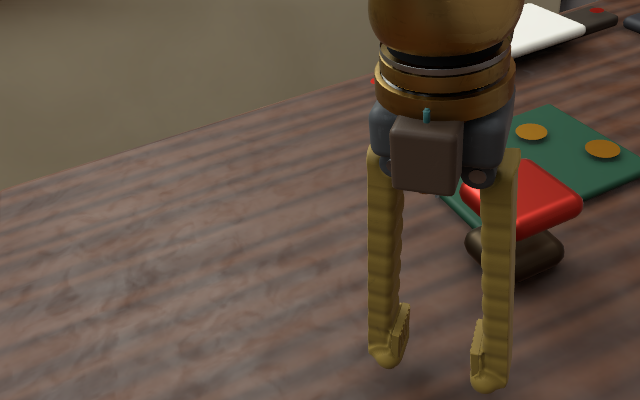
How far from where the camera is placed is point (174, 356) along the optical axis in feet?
1.647

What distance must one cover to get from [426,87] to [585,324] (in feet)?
1.050

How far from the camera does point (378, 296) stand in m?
0.397

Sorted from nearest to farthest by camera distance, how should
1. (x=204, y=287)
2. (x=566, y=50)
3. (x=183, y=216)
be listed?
(x=204, y=287) → (x=183, y=216) → (x=566, y=50)

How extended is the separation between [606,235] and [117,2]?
107.1cm

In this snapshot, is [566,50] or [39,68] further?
[39,68]

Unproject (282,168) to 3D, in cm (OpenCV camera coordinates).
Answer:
(-4.7, -4.0, 70.8)

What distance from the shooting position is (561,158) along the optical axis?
636mm

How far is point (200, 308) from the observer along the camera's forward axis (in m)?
0.542

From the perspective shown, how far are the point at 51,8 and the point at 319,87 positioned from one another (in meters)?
0.665

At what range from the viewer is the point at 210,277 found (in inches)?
22.58

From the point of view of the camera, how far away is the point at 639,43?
0.849 m

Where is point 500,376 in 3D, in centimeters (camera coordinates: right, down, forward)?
(12.8, 12.6, 40.1)

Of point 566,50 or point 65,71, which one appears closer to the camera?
point 566,50

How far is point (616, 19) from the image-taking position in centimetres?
89.6

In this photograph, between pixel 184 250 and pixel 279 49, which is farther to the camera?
pixel 279 49

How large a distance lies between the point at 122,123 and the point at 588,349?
1.176 meters

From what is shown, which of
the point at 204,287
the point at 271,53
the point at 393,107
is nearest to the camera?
the point at 393,107

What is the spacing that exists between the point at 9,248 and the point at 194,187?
0.220m

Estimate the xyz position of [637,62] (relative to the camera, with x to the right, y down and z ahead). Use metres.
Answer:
(0.454, -0.197, 0.806)

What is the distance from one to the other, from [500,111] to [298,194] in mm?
407

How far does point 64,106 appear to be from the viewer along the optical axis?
4.200 feet

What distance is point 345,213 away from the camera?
2.053 ft
